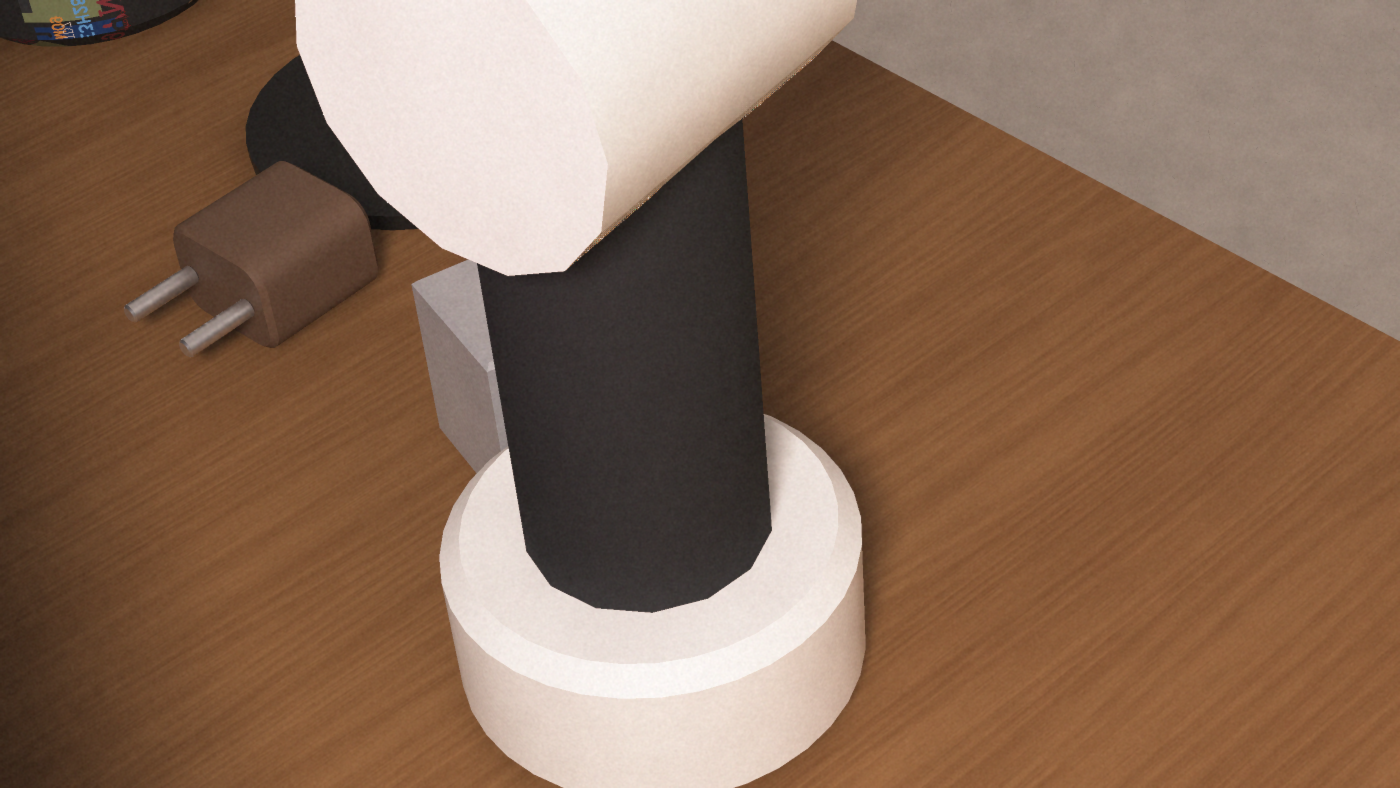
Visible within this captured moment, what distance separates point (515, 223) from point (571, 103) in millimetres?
29

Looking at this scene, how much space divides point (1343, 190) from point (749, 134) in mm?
1563

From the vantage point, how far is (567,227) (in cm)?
32.2

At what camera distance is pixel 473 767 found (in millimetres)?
417

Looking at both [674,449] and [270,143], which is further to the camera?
[270,143]

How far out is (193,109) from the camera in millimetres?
582

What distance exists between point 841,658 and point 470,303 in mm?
104

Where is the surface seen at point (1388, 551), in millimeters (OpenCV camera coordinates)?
(130, 30, 441)

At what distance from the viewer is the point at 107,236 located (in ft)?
1.787

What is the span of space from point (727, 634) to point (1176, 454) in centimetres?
12.0

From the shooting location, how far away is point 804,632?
393mm

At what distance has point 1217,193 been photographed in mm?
2028

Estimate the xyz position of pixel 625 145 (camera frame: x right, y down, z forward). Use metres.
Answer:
(-0.010, -0.033, 0.310)

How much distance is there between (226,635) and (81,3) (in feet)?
0.713

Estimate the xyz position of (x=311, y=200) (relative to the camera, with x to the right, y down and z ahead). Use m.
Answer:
(-0.084, -0.042, 0.508)

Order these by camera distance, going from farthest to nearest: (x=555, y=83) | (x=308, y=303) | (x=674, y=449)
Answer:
(x=308, y=303), (x=674, y=449), (x=555, y=83)

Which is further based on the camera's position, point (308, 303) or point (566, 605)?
point (308, 303)

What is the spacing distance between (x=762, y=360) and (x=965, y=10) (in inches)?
72.11

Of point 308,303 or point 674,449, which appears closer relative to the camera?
point 674,449

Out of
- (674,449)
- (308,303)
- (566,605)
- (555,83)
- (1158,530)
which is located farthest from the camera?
(308,303)

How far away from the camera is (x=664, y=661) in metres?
0.386

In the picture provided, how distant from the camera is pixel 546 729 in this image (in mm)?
398

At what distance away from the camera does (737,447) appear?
1.250 ft
